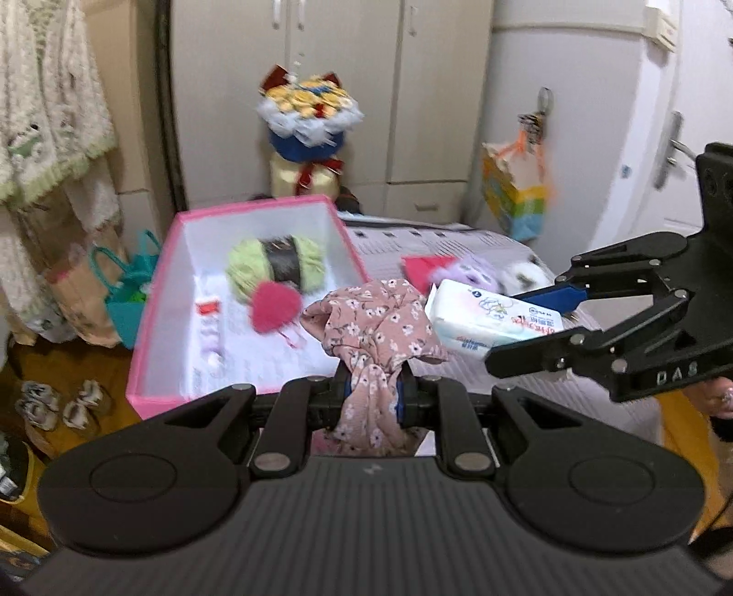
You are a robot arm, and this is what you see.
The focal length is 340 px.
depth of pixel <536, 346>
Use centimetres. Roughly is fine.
approximately 14 centimetres

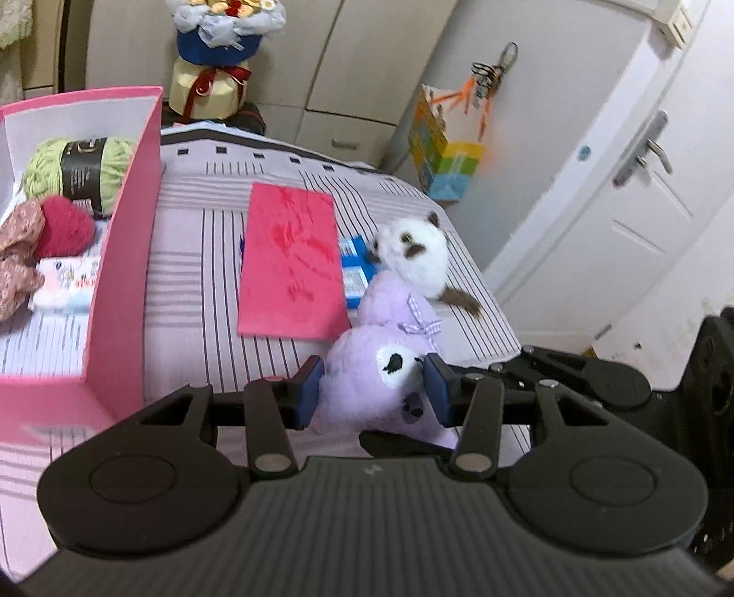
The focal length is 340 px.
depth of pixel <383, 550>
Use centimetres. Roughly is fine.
approximately 4 centimetres

